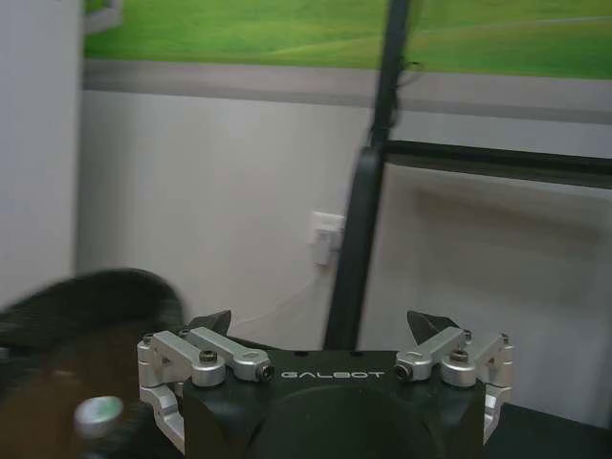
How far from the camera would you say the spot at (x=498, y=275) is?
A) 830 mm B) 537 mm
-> A
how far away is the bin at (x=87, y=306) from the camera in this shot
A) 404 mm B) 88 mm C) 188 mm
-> A
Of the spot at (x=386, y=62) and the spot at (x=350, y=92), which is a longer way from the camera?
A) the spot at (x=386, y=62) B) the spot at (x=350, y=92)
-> B
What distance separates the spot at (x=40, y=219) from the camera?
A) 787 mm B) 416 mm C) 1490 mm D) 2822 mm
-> A
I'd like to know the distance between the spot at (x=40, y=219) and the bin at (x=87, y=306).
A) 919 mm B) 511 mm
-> B
